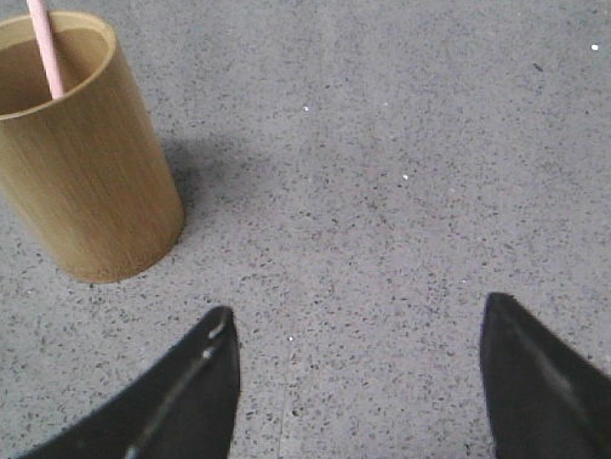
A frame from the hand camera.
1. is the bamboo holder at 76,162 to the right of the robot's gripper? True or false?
false
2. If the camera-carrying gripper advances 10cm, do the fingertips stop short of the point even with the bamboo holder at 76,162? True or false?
true
